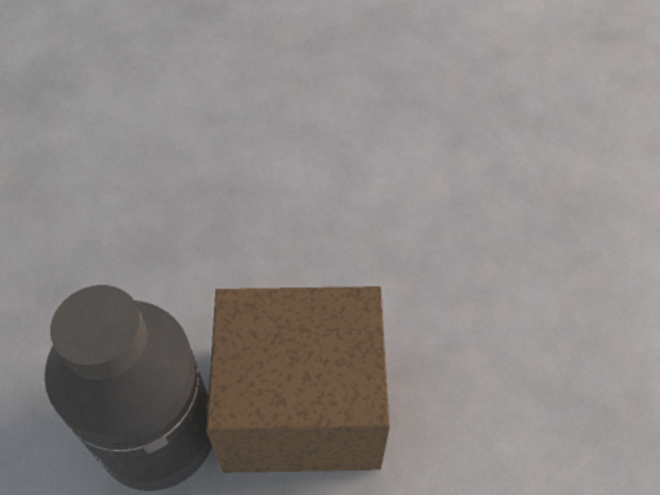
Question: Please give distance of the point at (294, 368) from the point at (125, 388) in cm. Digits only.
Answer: 6.9

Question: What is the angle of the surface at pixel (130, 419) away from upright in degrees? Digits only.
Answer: 33

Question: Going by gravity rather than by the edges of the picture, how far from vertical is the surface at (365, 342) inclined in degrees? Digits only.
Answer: 90

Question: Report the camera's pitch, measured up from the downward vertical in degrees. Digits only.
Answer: 32

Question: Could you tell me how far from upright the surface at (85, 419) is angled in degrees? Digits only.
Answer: 33

